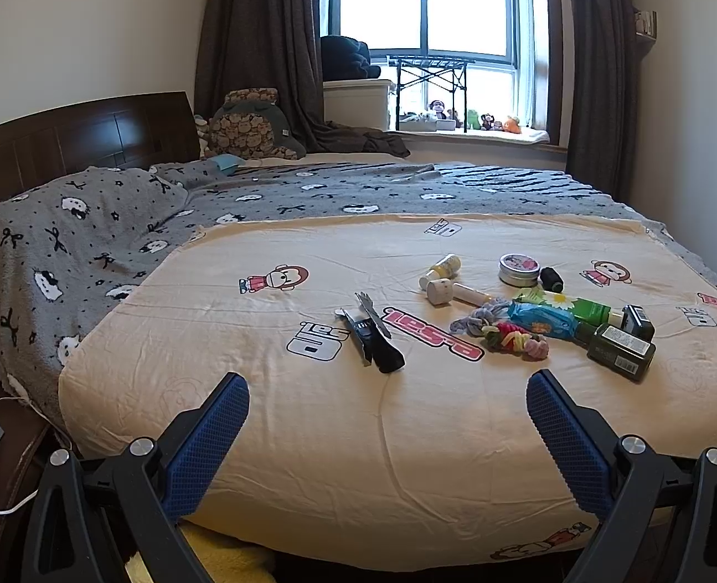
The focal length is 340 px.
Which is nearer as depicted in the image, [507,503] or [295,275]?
[507,503]

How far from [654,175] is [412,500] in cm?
206.9

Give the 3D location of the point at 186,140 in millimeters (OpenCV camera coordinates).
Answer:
(-925, -777, 1511)

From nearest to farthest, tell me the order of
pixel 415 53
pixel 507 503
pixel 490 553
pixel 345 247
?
pixel 507 503, pixel 490 553, pixel 345 247, pixel 415 53

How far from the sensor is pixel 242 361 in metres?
0.384

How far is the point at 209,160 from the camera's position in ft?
4.332

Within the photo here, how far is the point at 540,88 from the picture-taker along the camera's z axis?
1588 mm

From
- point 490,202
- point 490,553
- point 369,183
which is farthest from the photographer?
point 369,183

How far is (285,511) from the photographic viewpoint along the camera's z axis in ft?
0.887

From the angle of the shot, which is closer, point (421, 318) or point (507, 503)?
point (507, 503)

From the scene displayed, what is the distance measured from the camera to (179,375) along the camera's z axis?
14.22 inches

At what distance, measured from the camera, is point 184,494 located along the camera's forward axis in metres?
0.067

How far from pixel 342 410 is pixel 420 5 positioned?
2753 millimetres

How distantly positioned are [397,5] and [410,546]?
2.886m

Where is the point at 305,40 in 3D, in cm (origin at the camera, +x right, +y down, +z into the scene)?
(-31.2, -129.5, 141.5)

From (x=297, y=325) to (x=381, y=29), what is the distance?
8.325 ft

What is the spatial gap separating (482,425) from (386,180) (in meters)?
0.951

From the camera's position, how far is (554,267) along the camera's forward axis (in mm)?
534

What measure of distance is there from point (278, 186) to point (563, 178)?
1156 millimetres

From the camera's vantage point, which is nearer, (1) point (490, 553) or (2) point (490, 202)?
(1) point (490, 553)

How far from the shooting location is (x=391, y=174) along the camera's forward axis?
1220mm

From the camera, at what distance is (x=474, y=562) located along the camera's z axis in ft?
0.996

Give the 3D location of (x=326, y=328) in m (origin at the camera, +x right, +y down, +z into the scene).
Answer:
(-0.041, 0.047, 0.428)
